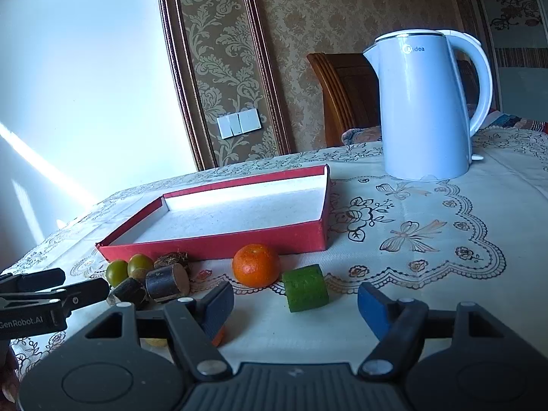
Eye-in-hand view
> How far away does the green cucumber chunk sit from the point where this was shot? (Unit: centimeters) Number only.
19.5
> Hey, how wide's the orange mandarin? (Unit: centimeters) Number only.
4.4
> From the camera, how far is the orange mandarin? (Unit: centimeters) Number only.
23.5
> Please tell me the depth of the pale blue kettle as seen from the camera. (Unit: centimeters) Number only.
35.5
